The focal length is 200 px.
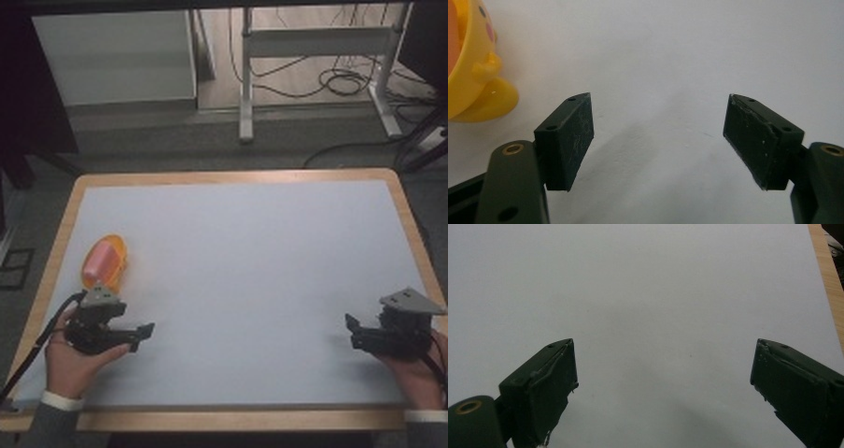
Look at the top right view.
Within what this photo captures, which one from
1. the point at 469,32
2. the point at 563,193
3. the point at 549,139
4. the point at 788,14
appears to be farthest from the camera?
the point at 788,14

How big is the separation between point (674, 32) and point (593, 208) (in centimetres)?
15.7

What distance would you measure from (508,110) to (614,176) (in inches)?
3.29

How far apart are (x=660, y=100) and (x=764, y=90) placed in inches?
3.57

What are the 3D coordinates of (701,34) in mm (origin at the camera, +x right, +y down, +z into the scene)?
(52, -73, 189)

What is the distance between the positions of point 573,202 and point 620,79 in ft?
0.298

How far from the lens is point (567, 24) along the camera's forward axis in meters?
0.174

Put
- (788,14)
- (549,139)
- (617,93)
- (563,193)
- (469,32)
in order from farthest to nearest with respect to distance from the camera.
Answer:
(788,14), (617,93), (563,193), (469,32), (549,139)

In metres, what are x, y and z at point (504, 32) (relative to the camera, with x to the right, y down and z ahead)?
(-0.115, -0.064, 0.163)

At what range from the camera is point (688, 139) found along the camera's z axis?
143 millimetres

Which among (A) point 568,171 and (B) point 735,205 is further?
(B) point 735,205

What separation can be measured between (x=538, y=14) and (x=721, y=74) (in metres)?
0.167

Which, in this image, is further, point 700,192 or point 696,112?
point 696,112

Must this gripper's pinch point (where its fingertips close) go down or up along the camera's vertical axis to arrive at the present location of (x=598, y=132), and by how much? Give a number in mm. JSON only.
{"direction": "down", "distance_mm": 19}

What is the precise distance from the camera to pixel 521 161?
65mm

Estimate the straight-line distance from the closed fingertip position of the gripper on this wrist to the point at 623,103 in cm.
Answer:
4.7

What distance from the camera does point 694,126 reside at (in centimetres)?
14.8

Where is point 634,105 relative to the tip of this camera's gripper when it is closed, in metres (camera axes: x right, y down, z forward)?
(-0.013, -0.001, 0.042)

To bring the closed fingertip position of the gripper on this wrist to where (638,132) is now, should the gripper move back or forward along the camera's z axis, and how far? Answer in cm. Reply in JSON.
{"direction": "forward", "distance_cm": 3.3}

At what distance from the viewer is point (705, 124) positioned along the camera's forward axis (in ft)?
0.490

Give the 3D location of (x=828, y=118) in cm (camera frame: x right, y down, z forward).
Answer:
(15.0, 0.6, 16.5)

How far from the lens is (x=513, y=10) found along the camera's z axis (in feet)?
0.571

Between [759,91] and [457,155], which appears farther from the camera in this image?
[759,91]

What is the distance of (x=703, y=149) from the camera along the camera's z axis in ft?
0.462

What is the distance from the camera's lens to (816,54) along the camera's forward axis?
0.196 m

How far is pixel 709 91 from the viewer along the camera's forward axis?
0.533ft

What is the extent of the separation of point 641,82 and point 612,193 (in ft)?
0.270
